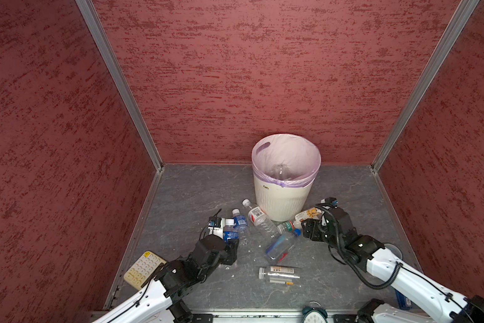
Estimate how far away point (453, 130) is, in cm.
78.6
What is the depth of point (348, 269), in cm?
88.9
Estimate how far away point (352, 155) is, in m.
1.22
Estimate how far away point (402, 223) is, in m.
1.06
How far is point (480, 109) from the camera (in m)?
0.69
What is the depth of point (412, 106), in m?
0.98
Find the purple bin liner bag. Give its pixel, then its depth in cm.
(284, 160), 103.9 cm
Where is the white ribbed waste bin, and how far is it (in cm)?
(277, 203), 89.9 cm
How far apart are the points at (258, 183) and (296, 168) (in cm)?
25.4
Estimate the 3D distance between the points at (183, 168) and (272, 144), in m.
0.54
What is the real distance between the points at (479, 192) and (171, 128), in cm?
120.0
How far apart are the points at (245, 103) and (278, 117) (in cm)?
16.1
